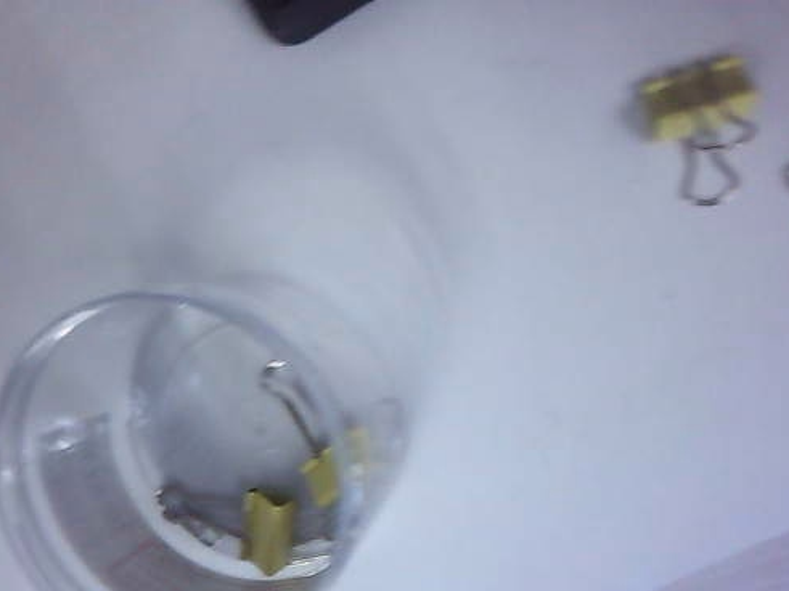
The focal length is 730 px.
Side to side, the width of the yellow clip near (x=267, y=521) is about 0.016 m.
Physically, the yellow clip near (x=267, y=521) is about 0.026 m in length.
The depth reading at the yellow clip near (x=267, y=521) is 0.240 m.
